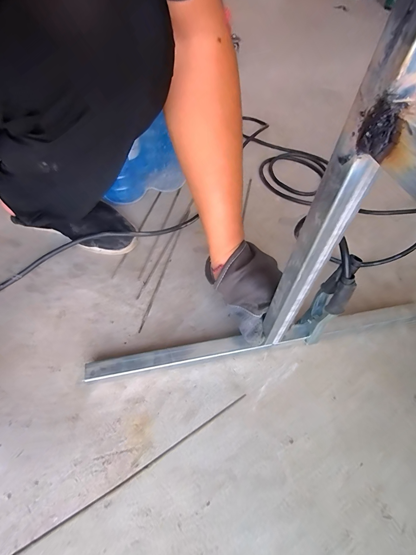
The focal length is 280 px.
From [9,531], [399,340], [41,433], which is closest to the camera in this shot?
[9,531]

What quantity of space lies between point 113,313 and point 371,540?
0.433 meters

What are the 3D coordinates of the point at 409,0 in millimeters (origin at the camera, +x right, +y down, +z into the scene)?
(91, -125, 125)

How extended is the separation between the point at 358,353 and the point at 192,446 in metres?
0.282

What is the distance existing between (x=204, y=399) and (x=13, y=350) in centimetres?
28.8

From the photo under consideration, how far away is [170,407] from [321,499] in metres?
0.209

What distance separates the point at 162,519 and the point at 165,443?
2.86 inches

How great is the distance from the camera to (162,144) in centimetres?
54.1

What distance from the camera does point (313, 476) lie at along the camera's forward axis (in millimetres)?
338

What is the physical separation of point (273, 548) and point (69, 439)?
0.873 feet

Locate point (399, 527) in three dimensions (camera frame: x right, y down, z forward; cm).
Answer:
(21.7, 28.3, 31.3)

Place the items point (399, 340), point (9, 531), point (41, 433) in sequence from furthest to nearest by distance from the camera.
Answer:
1. point (399, 340)
2. point (41, 433)
3. point (9, 531)

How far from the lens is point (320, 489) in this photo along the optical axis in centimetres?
33.1

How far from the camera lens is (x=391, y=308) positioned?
0.458 m

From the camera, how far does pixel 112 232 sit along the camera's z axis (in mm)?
494

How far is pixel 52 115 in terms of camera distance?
223 mm

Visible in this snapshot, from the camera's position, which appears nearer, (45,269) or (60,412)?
(60,412)

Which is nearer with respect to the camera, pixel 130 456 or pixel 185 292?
pixel 130 456

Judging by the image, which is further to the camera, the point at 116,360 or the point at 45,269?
the point at 45,269

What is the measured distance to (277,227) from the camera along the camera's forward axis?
0.593 metres

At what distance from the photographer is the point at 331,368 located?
1.361ft

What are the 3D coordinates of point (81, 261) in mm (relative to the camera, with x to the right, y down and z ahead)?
(-231, -28, 503)

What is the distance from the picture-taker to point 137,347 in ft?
1.378
